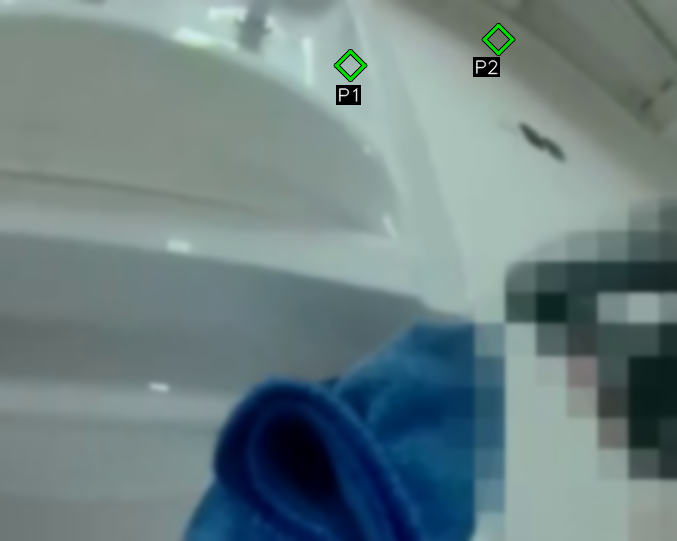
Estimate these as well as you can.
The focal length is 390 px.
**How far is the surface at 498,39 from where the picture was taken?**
About 1788 mm

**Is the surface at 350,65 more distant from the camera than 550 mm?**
No

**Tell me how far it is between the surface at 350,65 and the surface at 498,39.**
About 1985 mm

